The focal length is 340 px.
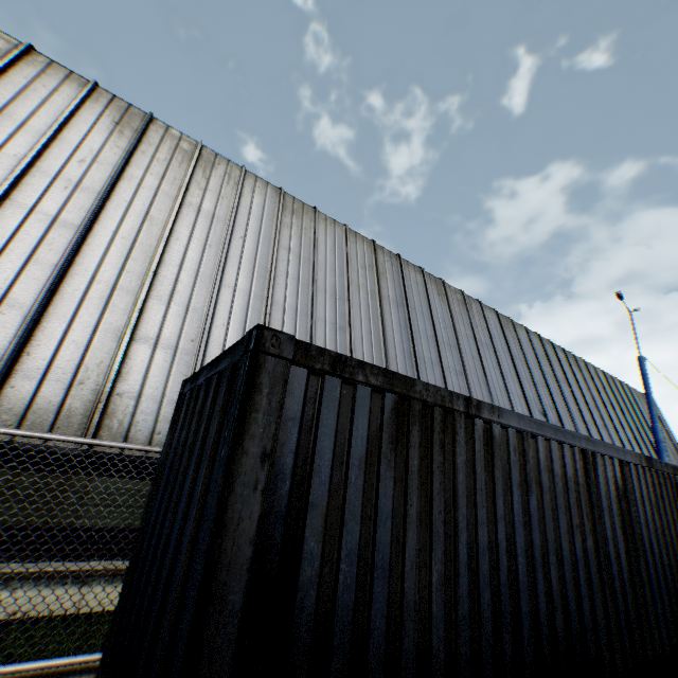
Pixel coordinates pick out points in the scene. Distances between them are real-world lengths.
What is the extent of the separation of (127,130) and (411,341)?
10.9 metres

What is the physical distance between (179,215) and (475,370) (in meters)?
12.3

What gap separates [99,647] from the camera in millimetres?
3930

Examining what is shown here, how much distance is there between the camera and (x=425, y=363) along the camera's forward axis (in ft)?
41.2

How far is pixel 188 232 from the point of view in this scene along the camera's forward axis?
29.6ft

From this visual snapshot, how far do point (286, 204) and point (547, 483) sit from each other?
442 inches

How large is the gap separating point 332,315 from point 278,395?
864 centimetres

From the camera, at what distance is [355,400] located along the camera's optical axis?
104 inches

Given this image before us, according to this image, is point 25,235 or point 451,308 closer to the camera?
point 25,235

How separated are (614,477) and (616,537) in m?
0.83

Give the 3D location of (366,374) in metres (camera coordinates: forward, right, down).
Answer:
(2.75, 0.22, 0.29)

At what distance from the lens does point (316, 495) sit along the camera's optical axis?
7.46 feet

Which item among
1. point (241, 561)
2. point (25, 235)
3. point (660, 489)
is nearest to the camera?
point (241, 561)

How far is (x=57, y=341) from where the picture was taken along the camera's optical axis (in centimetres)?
620

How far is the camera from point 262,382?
220 cm

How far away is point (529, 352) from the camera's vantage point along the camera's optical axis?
1875 cm

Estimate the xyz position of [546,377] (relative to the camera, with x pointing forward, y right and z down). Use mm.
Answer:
(18500, 11302, 2110)

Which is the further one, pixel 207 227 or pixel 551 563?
pixel 207 227

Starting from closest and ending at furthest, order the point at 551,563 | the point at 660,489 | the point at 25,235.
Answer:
1. the point at 551,563
2. the point at 660,489
3. the point at 25,235

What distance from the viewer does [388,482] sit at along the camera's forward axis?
263 centimetres

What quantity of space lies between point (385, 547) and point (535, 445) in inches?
98.0

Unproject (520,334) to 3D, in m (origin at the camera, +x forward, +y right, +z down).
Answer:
(19.22, 10.30, -0.27)

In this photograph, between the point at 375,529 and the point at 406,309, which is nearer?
the point at 375,529
